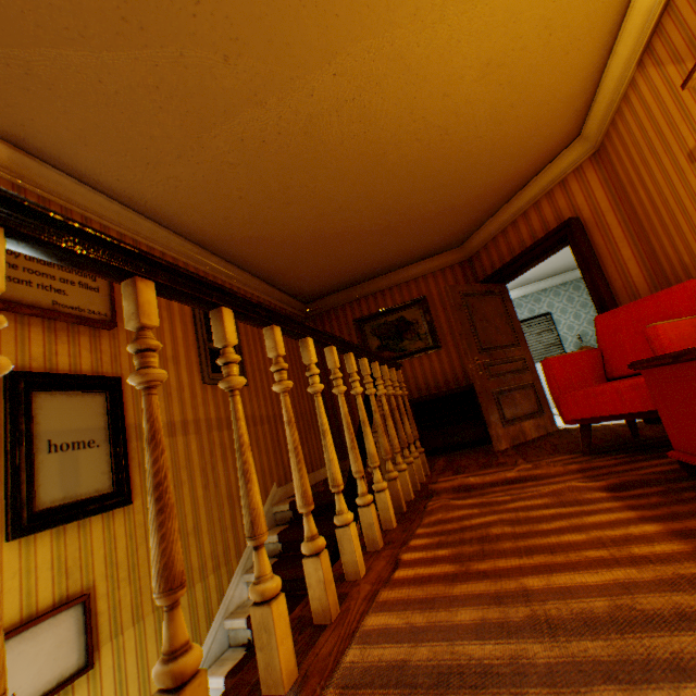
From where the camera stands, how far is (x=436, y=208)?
183 inches

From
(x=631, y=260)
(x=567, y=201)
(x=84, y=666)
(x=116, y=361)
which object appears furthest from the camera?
(x=567, y=201)

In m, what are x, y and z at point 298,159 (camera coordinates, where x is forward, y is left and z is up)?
(3.30, 0.47, 1.79)

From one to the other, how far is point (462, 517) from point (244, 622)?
238 cm

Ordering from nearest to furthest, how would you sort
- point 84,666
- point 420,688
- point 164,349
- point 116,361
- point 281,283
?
point 420,688, point 84,666, point 116,361, point 164,349, point 281,283

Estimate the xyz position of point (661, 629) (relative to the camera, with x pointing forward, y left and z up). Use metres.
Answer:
(0.86, -0.78, -0.69)

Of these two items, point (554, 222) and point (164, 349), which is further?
point (554, 222)

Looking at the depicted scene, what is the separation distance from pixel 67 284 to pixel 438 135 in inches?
138

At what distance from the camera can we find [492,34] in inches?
102

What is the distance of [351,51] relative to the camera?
8.10ft

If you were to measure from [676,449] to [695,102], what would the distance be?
2438 mm

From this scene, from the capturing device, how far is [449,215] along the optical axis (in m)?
4.92

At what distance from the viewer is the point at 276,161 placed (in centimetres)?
326

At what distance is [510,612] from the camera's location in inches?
41.9

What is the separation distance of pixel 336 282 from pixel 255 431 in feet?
9.96

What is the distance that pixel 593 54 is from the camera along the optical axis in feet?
9.68

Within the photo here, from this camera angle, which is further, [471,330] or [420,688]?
[471,330]

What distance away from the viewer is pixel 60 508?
2.23 m

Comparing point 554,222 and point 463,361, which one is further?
point 463,361

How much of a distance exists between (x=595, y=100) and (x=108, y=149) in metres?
4.43

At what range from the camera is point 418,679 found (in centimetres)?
89

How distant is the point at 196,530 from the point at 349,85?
3976mm

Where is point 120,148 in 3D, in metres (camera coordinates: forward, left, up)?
(2.77, 1.81, 1.59)
